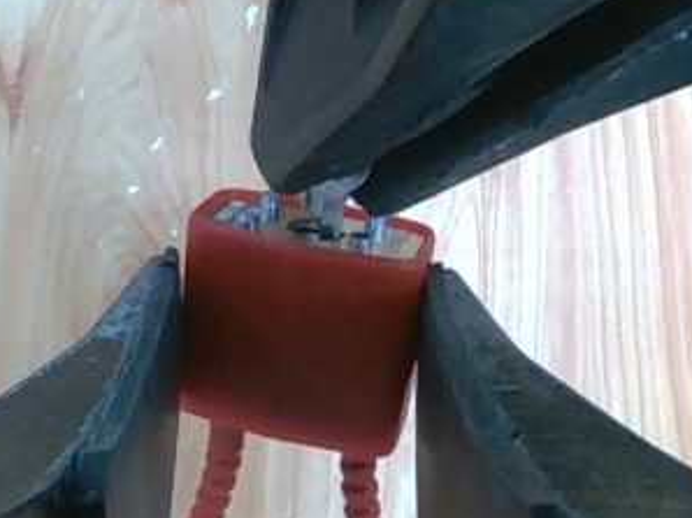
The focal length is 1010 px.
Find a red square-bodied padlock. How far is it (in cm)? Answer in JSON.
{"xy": [305, 300], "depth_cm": 13.2}
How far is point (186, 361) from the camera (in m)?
0.137
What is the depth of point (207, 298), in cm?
13.5
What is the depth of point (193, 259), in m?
0.135
